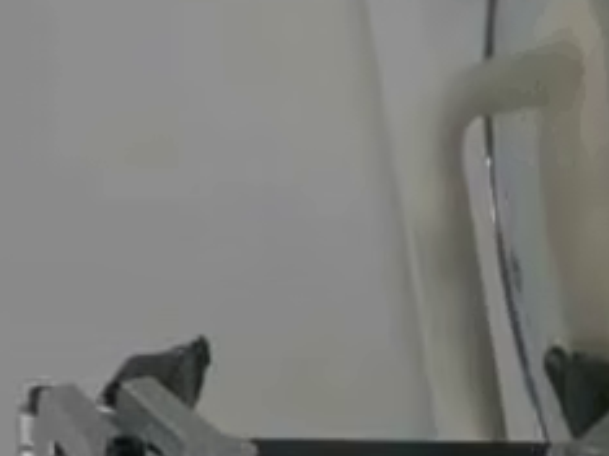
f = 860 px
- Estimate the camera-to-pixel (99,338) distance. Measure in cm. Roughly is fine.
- about 56 centimeters
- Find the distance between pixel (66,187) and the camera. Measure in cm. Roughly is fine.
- about 56 centimeters
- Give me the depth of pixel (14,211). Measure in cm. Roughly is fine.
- about 55 centimeters
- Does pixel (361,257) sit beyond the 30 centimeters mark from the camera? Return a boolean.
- true
